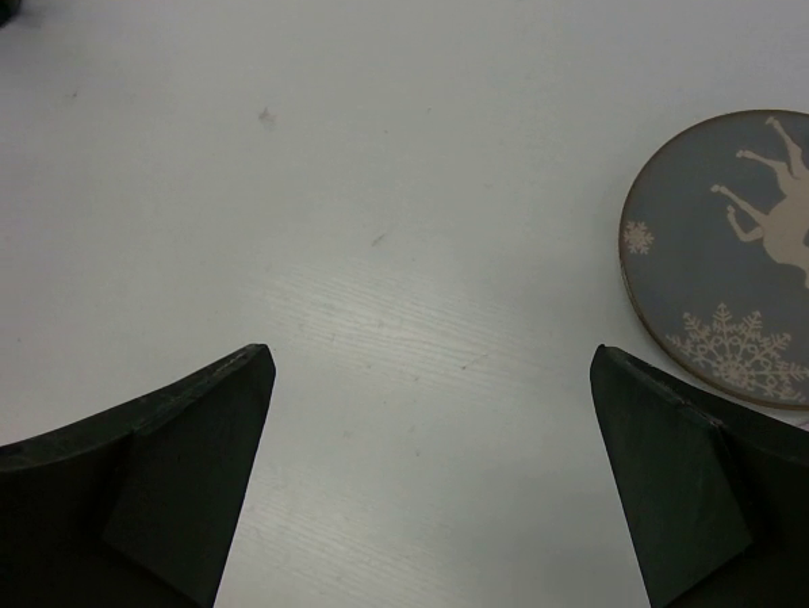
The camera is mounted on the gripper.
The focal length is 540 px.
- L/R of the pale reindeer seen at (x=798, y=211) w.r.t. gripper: right
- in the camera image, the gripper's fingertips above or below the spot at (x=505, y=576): above
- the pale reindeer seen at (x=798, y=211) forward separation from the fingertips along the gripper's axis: 204 millimetres
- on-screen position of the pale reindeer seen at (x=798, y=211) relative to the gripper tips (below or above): above
